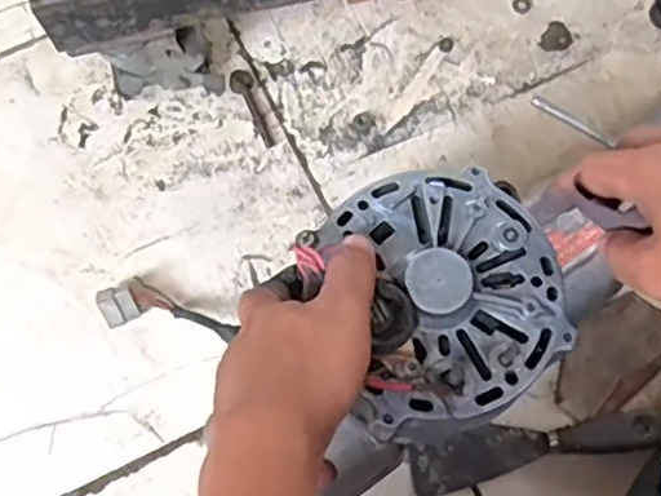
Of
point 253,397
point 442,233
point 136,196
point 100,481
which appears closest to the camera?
point 253,397

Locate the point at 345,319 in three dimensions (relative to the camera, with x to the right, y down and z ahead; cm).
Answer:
(0.6, 3.1, 32.8)

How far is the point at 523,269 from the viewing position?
40.5 centimetres

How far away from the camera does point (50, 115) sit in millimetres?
667

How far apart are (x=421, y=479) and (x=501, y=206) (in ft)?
0.884

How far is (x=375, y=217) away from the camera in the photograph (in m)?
0.411

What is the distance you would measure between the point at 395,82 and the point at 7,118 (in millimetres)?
349

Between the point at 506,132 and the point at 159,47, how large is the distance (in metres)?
0.310

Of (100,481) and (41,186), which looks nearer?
(100,481)

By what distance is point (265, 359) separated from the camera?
0.316 m

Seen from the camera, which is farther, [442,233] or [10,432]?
[10,432]

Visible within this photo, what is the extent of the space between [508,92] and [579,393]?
0.887ft

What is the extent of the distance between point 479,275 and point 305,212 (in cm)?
27.3

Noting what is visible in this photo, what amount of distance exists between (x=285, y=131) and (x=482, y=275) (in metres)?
0.317

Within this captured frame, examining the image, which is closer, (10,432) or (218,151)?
(10,432)

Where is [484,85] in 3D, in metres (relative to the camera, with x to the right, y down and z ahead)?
(0.139, -0.146, 0.687)

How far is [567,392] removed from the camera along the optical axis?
609 mm

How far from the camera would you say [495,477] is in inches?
23.36

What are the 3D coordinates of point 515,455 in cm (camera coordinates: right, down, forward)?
(14.4, 16.1, 59.2)

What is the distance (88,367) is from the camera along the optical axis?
613 mm

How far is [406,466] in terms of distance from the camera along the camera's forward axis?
0.591 m

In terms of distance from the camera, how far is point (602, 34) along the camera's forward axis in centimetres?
70.3

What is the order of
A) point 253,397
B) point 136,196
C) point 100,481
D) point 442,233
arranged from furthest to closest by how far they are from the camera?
point 136,196 > point 100,481 > point 442,233 > point 253,397
